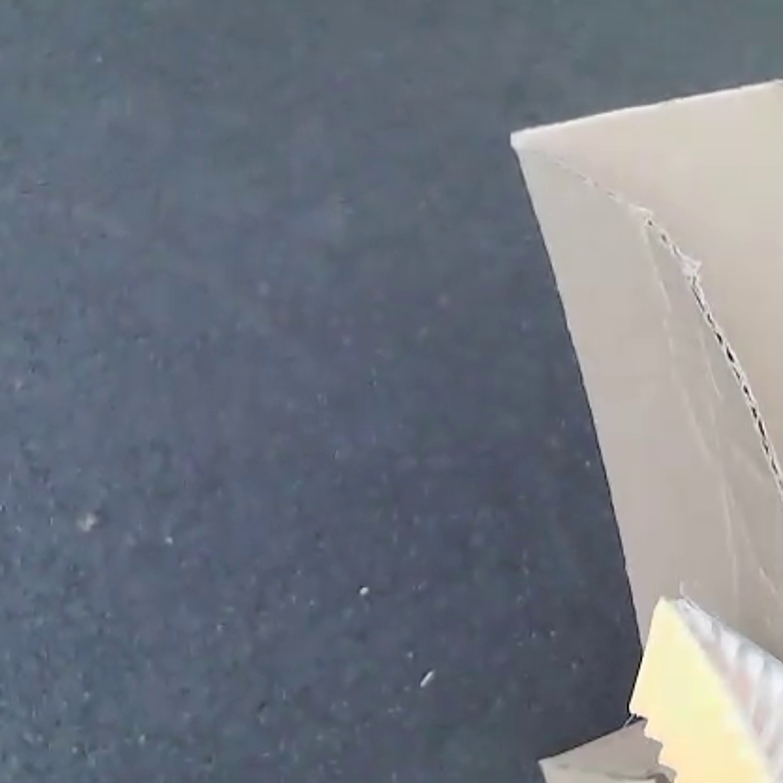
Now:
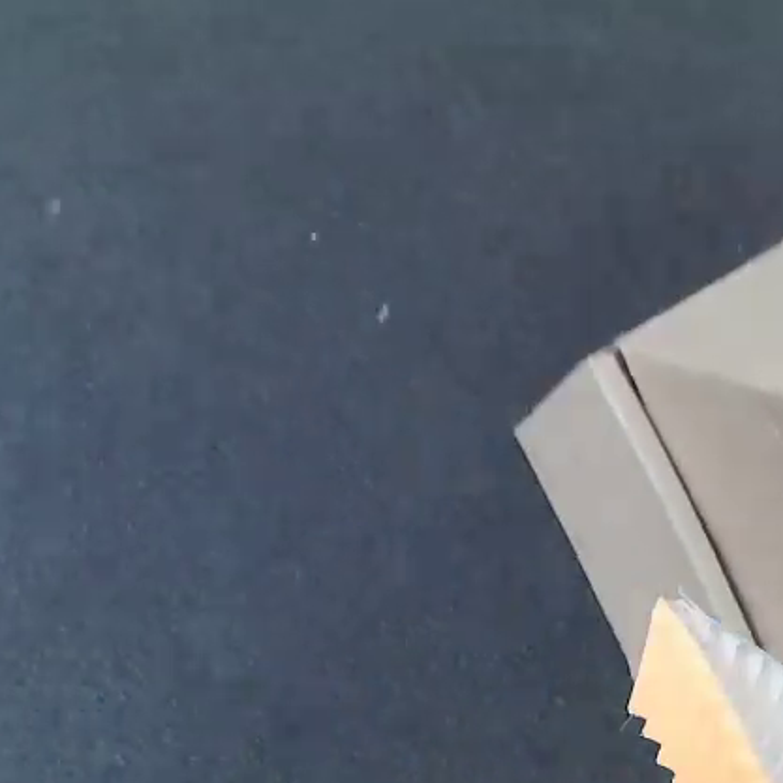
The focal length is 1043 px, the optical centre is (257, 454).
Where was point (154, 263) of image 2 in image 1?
[189, 593]
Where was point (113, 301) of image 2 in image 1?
[141, 629]
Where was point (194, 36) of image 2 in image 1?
[254, 318]
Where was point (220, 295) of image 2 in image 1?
[257, 638]
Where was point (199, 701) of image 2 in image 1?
out of view
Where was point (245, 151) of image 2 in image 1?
[298, 471]
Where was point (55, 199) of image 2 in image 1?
[85, 502]
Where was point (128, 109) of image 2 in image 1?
[173, 403]
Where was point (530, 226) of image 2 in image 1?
[595, 581]
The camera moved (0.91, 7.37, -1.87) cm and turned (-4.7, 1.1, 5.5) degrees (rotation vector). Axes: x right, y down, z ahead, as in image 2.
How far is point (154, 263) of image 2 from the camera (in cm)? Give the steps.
Match in image 1: (189, 593)
Lens distortion: small
With the camera's turn undone = (189, 593) rotated by (4.7, -1.1, -5.5) degrees = (179, 514)
Disparity in y = 514 − 263 = 251 px
Pixels from centre = 514 − 454 = 60 px
Depth = (focal length × move down − pixels from centre × move ahead) ÷ disparity = (1043 × 7.37 − 60 × (-1.87)) ÷ 251 = (7686.91 − (-112.2)) ÷ 251 = 7799.11 ÷ 251 = 31.1 cm
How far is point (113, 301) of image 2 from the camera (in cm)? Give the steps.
Match in image 1: (141, 629)
Lens distortion: small
With the camera's turn undone = (141, 629) rotated by (4.7, -1.1, -5.5) degrees = (135, 554)
Disparity in y = 554 − 301 = 253 px
Pixels from centre = 554 − 454 = 100 px
Depth = (focal length × move down − pixels from centre × move ahead) ÷ disparity = (1043 × 7.37 − 100 × (-1.87)) ÷ 253 = (7686.91 − (-187)) ÷ 253 = 7873.91 ÷ 253 = 31.1 cm
